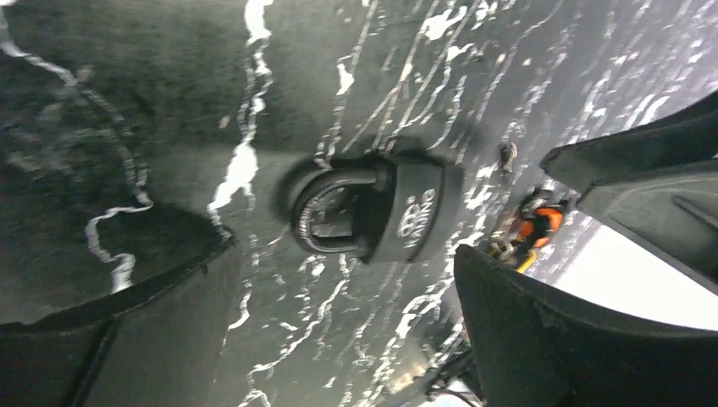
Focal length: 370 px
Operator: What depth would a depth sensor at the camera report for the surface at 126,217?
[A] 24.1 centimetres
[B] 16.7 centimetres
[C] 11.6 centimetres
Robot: [C] 11.6 centimetres
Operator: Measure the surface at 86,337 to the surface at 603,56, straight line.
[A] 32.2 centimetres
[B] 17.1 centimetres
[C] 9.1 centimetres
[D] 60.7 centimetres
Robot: [A] 32.2 centimetres
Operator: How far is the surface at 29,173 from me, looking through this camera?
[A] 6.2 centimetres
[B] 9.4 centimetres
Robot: [B] 9.4 centimetres
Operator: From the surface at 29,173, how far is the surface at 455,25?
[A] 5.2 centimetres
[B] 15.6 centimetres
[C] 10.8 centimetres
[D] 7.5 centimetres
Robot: [B] 15.6 centimetres
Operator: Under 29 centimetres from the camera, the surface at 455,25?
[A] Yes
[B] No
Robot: [A] Yes
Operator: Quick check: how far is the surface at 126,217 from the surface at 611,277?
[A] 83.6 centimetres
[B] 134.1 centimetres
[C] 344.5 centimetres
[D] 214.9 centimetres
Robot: [A] 83.6 centimetres
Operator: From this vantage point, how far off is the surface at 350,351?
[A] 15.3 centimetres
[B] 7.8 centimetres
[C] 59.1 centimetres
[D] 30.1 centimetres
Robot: [D] 30.1 centimetres
